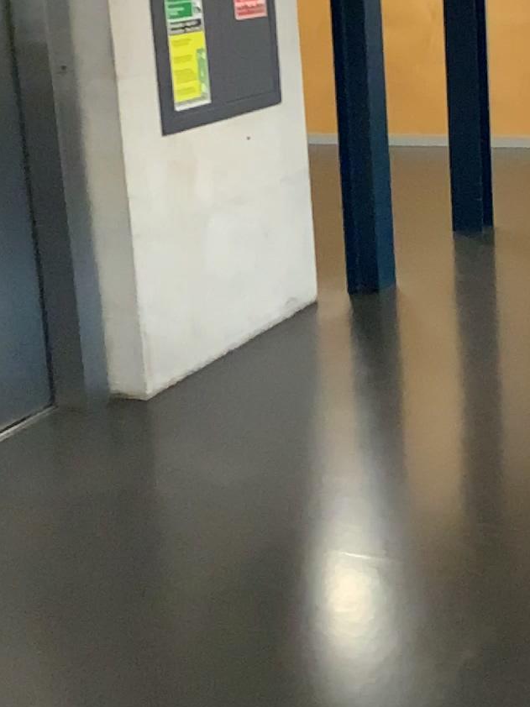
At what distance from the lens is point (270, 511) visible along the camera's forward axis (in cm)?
353

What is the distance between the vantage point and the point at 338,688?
8.84 ft

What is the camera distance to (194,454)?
156 inches

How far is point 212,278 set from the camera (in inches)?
189

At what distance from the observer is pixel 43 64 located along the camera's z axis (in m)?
4.16

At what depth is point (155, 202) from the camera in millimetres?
4453

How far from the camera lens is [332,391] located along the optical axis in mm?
4395

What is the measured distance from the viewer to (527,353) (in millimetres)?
4499

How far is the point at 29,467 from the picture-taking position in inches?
155
